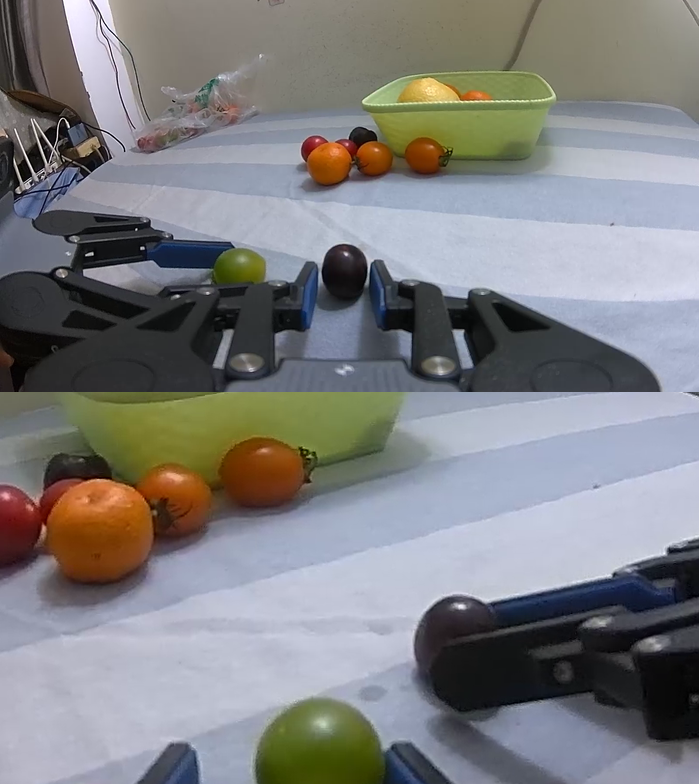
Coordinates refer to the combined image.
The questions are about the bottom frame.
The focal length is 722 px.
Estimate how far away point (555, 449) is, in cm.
37.5
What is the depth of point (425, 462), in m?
0.355
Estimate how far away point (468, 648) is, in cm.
17.6
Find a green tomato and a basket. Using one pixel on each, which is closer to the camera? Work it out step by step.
Green tomato: pixel (319, 763), depth ~ 14.6 cm
Basket: pixel (235, 415), depth ~ 29.8 cm
Comparison: 14.6 < 29.8
Answer: green tomato
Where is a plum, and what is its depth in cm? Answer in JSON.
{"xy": [455, 618], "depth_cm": 19.4}
